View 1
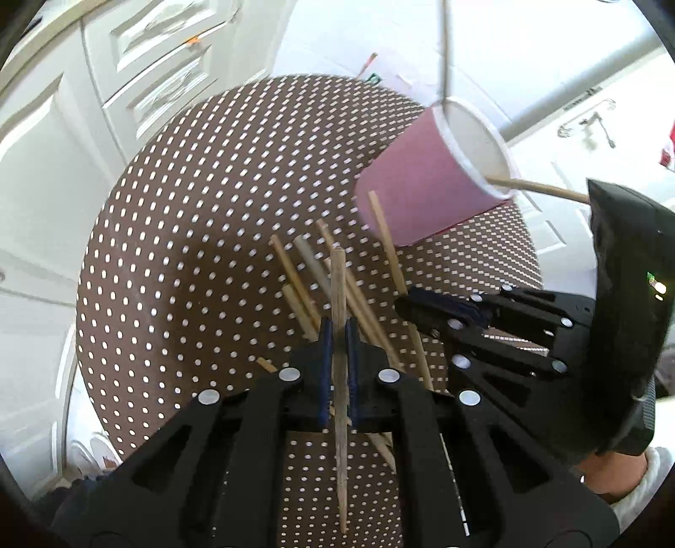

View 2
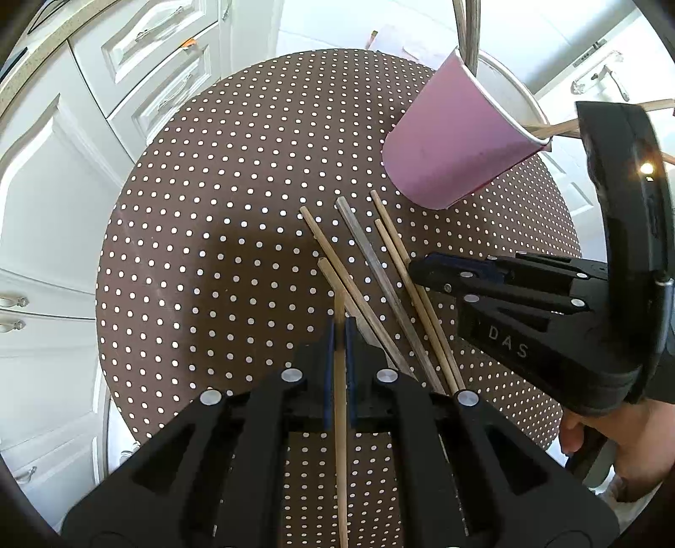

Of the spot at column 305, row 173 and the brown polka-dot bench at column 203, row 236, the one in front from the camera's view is the brown polka-dot bench at column 203, row 236.
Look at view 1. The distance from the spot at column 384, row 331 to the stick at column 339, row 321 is 0.091 m.
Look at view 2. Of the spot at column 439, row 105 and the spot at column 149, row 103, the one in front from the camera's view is the spot at column 439, row 105.
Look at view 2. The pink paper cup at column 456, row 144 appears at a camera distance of 0.128 m.
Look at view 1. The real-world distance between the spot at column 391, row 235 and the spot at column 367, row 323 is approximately 0.072 m.
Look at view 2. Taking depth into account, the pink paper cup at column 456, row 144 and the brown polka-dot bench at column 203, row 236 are 0.161 m apart.
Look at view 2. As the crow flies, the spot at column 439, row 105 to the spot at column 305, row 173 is 0.100 m.
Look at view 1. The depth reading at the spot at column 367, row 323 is 0.192 m.
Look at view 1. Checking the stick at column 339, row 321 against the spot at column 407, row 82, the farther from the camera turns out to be the spot at column 407, row 82.
